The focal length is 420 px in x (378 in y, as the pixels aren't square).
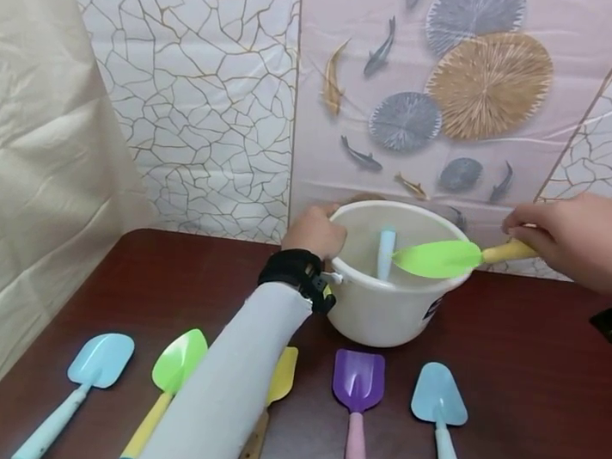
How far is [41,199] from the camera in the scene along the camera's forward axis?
0.551 m

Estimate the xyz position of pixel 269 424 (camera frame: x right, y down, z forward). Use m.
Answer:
(-0.046, 0.274, 0.526)

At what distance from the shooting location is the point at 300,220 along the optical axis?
0.565 m

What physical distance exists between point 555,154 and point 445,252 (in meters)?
0.264

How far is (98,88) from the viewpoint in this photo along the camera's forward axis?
0.611m

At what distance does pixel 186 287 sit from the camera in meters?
0.722

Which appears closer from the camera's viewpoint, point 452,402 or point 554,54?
point 554,54

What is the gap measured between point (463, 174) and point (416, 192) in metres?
0.077

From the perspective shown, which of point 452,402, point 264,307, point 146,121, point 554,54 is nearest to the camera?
point 264,307

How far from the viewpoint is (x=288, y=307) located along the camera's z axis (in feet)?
1.445

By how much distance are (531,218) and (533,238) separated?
20 millimetres

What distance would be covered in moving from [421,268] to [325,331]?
226mm

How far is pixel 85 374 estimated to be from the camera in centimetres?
55.3

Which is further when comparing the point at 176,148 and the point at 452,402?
the point at 176,148

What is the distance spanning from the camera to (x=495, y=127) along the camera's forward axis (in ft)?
1.894

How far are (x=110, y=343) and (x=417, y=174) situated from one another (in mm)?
528

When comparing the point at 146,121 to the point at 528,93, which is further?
the point at 146,121

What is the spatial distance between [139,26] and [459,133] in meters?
0.452

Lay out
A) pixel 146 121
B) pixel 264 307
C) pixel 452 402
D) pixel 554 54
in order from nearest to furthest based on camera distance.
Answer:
1. pixel 264 307
2. pixel 554 54
3. pixel 452 402
4. pixel 146 121

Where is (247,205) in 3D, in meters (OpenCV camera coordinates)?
(-0.109, -0.049, 0.771)

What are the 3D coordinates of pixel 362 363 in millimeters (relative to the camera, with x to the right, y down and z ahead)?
(82, 215, 599)

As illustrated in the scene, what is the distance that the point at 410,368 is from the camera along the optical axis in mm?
599

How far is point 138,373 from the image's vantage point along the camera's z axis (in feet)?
1.865
